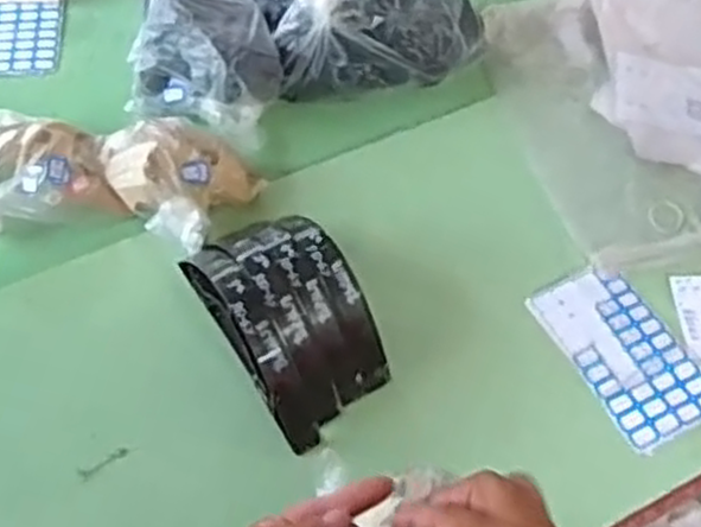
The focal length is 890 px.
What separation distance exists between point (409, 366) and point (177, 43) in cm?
47.1

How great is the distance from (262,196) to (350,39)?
0.22 metres

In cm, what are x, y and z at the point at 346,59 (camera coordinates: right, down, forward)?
(-0.4, -24.9, 108.1)

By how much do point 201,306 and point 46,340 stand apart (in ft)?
0.55

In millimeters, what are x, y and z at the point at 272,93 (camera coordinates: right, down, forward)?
(-95, -206, 1071)

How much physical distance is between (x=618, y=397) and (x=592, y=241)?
19.4 cm

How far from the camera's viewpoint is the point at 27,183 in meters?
1.01

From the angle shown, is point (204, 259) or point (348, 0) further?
point (348, 0)

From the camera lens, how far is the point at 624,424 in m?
0.93

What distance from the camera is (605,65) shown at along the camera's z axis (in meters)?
1.17

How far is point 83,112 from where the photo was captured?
1167 mm

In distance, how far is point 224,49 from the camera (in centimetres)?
104.6

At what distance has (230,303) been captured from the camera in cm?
85.9

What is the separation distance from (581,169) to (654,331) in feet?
0.74

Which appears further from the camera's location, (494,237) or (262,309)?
(494,237)

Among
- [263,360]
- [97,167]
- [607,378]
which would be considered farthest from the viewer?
[97,167]

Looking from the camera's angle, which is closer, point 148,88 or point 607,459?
point 607,459

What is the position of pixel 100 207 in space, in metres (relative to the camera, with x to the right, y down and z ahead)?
(-0.293, -0.066, 1.038)

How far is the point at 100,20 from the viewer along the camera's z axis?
4.073ft

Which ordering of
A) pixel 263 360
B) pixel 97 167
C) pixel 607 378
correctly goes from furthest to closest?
pixel 97 167
pixel 607 378
pixel 263 360

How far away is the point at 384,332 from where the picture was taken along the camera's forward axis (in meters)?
0.98

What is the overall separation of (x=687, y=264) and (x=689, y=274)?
1.3 cm

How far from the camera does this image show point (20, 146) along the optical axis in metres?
1.02
